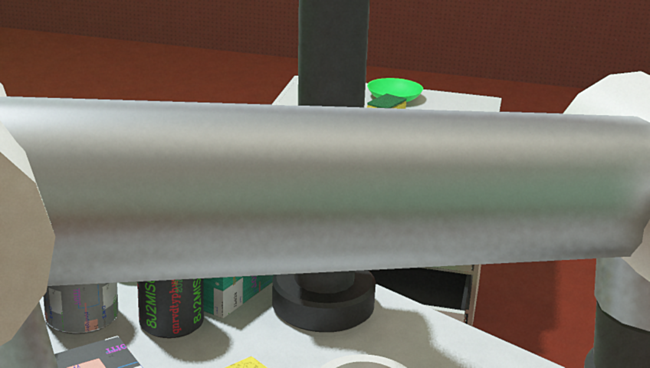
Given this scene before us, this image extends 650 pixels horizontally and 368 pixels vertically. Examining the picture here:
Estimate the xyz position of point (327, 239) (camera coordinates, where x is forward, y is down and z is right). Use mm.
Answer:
(414, 23, 1)

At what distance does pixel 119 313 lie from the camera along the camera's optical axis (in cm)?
103.9

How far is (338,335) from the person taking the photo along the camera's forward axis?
1018mm

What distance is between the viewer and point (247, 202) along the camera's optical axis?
392mm

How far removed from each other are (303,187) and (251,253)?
3.4 cm

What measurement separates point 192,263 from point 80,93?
3.671 meters

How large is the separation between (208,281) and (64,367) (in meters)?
0.192

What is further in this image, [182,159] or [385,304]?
[385,304]

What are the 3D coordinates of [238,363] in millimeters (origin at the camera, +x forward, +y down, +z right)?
(919, 165, -80)

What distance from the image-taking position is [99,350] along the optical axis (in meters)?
0.913

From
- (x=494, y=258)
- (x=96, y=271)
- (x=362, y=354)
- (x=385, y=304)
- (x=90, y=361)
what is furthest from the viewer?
(x=385, y=304)

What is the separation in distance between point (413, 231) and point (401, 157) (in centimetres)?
3.3

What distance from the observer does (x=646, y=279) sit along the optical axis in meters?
0.527

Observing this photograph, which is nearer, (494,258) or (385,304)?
(494,258)

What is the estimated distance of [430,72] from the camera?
14.335 feet

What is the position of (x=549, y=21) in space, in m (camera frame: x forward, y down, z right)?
(4.171, -0.682, 0.939)

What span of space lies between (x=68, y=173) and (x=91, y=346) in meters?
0.591

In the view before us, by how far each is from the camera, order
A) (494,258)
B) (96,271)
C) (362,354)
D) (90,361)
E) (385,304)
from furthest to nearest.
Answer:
(385,304) → (362,354) → (90,361) → (494,258) → (96,271)

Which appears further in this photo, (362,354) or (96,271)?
(362,354)

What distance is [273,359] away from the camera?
0.975 meters

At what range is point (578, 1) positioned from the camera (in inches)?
162.01

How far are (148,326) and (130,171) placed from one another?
65.0 cm

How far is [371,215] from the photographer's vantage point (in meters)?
0.417
